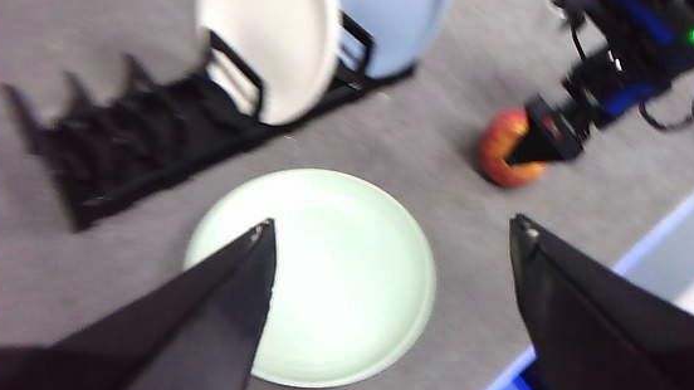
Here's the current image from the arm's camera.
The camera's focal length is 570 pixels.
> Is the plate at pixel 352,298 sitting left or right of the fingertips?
left
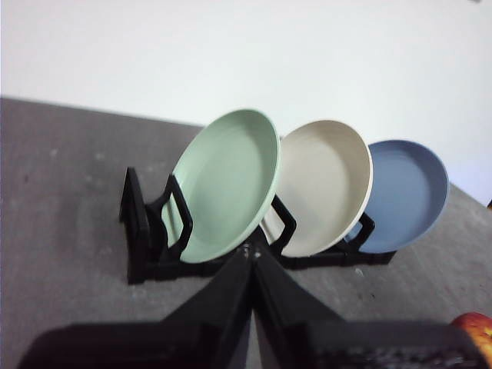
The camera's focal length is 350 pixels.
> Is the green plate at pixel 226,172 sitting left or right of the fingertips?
left
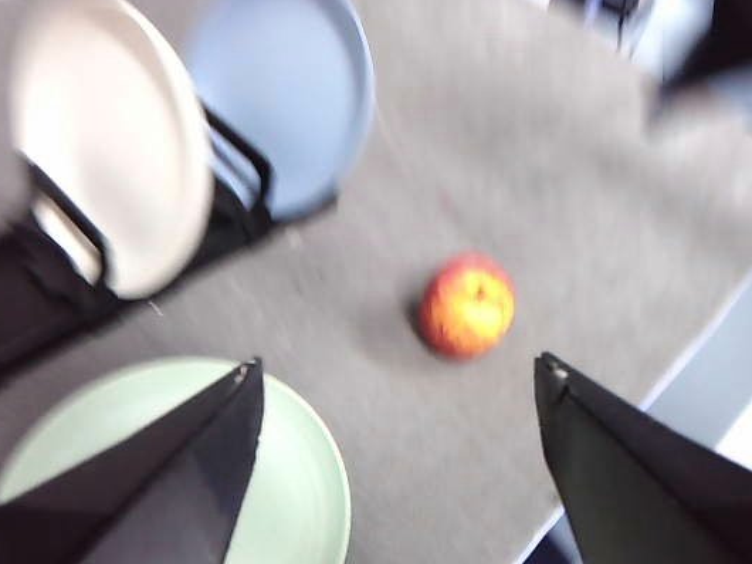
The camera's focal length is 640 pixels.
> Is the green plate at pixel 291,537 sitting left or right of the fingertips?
left
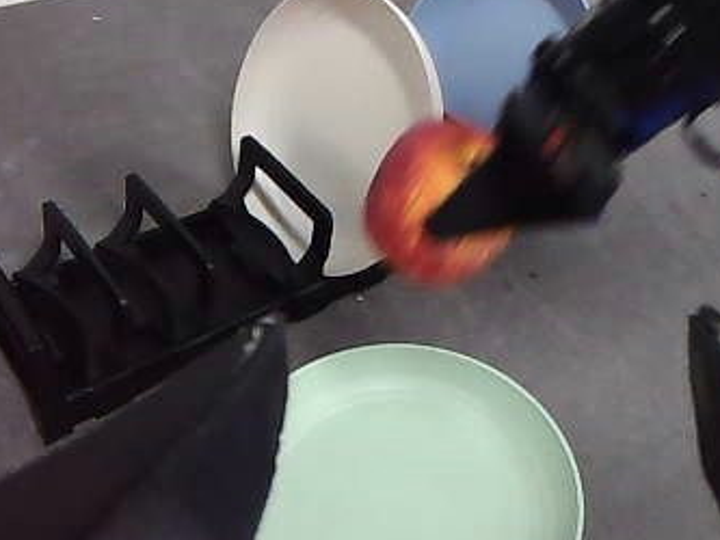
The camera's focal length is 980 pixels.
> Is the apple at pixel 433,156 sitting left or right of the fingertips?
left
